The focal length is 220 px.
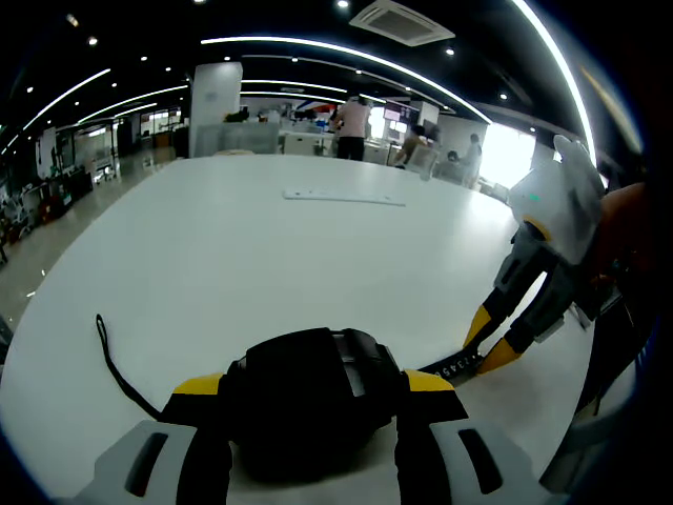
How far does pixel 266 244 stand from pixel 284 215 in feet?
0.334

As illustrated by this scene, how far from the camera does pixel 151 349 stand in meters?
0.137

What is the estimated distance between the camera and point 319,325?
19.5 cm

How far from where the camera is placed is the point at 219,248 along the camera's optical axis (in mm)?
267

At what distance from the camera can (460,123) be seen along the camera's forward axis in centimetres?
428.2

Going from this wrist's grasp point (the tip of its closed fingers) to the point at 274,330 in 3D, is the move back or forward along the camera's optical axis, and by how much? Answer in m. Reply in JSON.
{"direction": "forward", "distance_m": 0.067}

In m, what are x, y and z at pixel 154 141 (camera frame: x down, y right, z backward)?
(-3.009, -4.098, -3.569)

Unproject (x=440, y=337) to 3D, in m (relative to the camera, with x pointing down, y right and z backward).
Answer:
(0.072, 0.118, -0.198)

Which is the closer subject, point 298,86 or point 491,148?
point 491,148

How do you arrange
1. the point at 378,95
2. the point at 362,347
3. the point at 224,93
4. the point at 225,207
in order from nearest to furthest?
the point at 362,347, the point at 225,207, the point at 224,93, the point at 378,95

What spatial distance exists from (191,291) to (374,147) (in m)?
3.466

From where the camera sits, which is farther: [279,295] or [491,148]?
[491,148]

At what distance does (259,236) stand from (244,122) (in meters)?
0.987

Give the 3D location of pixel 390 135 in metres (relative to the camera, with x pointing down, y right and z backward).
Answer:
(-2.160, 1.091, -3.110)

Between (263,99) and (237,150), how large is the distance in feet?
17.882

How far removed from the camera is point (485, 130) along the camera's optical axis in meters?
3.636

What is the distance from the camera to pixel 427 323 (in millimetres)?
212

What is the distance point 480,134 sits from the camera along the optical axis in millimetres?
3800

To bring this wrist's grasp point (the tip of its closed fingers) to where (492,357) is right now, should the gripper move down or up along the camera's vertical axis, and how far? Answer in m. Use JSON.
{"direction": "down", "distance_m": 0.023}

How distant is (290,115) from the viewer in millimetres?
4681

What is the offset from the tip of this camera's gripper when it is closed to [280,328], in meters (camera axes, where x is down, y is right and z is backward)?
(-0.005, -0.042, -0.070)

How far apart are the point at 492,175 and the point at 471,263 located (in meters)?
5.395

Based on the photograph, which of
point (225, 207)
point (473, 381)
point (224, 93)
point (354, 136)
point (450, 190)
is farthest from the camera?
point (224, 93)

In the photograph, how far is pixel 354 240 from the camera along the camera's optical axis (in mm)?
332

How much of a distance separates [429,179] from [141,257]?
3.964 ft

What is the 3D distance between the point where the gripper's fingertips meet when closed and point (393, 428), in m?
0.073

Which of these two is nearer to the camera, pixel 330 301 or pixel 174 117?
pixel 330 301
